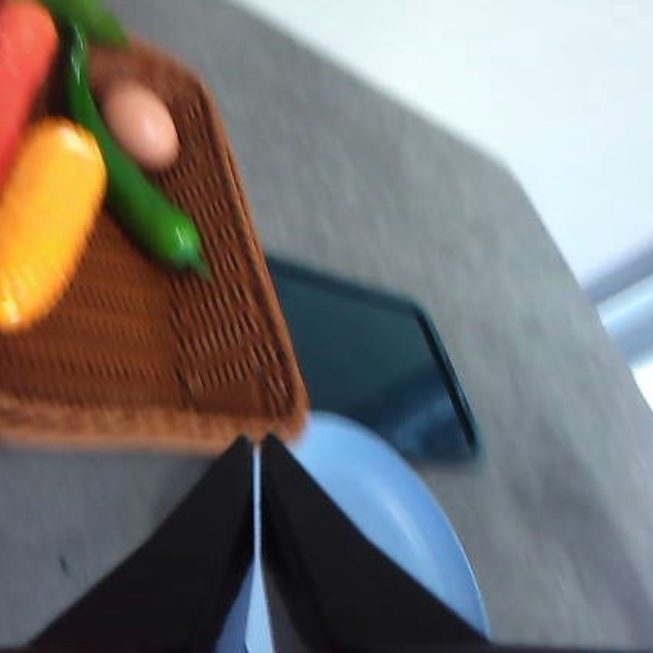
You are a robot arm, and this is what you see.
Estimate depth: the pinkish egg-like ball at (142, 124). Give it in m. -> 0.448
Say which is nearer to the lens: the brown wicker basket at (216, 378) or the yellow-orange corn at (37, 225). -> yellow-orange corn
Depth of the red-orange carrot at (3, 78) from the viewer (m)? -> 0.367
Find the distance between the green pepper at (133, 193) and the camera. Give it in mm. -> 417
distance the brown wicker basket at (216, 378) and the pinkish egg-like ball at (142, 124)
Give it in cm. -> 17.6
